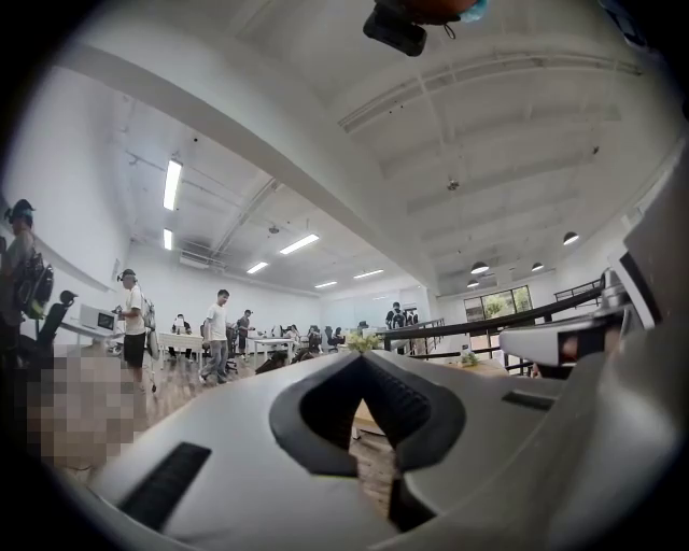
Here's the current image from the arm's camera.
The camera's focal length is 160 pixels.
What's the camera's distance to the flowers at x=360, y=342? 35.1 in
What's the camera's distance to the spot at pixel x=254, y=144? 29.1 in
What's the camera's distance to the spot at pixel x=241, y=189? 92.0 in
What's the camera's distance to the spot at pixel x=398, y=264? 114.9 in
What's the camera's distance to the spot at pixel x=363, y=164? 75.2 in
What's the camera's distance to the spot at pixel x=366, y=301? 231.2 in
